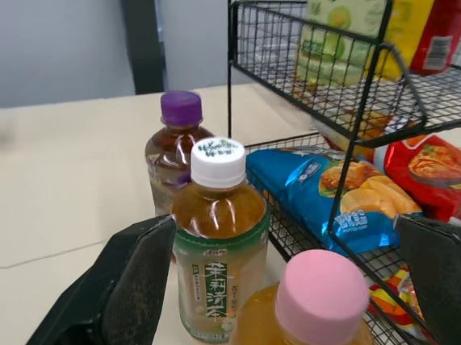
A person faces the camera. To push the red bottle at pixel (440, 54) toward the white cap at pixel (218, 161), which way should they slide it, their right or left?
Right
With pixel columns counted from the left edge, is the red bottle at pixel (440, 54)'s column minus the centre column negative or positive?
Positive
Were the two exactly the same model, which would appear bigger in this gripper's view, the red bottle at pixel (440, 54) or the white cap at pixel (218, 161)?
The white cap
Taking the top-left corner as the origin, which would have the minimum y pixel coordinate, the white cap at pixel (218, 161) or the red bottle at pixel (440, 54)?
The red bottle
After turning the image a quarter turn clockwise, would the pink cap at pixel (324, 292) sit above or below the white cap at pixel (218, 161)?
Below
